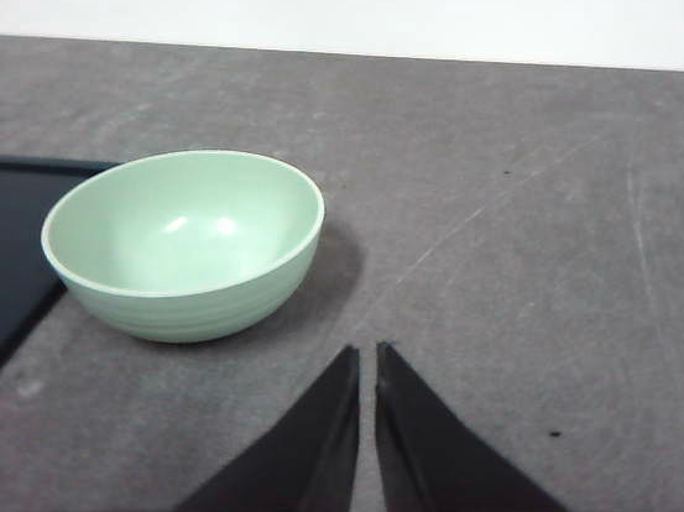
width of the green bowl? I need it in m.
about 0.12 m

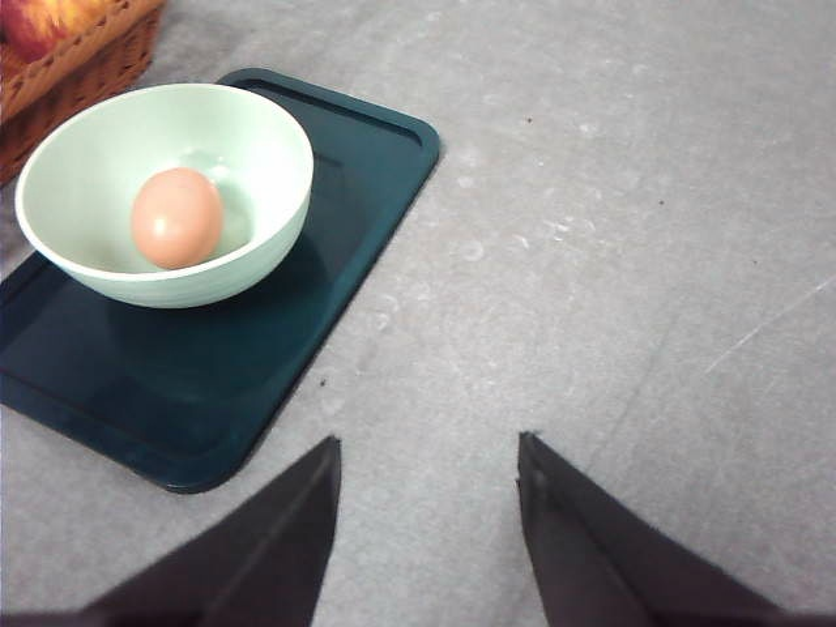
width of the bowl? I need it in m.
about 0.13 m

